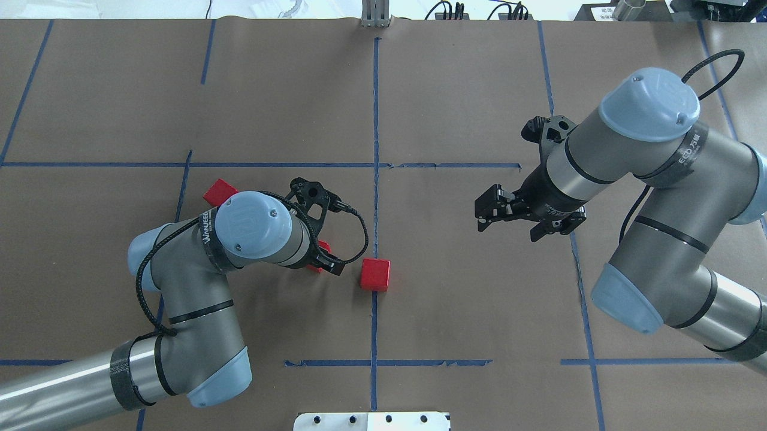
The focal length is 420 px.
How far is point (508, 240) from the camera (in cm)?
84.0
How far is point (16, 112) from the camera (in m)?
0.933
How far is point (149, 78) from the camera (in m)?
0.973
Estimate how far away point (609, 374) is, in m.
0.755
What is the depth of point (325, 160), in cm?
90.0
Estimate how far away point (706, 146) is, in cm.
40.5
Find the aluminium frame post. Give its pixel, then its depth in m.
(374, 13), 0.993 m
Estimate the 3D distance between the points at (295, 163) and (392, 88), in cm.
28.5
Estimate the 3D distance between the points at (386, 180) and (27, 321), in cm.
72.2
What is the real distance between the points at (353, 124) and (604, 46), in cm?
64.5
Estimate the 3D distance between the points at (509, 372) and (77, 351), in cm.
78.2
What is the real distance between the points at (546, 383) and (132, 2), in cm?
143.3
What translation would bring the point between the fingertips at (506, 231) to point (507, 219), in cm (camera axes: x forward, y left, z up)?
-6.9, 1.8, 2.0
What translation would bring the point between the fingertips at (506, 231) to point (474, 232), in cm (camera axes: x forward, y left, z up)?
17.4, 1.4, -0.9
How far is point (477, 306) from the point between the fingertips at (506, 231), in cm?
19.0
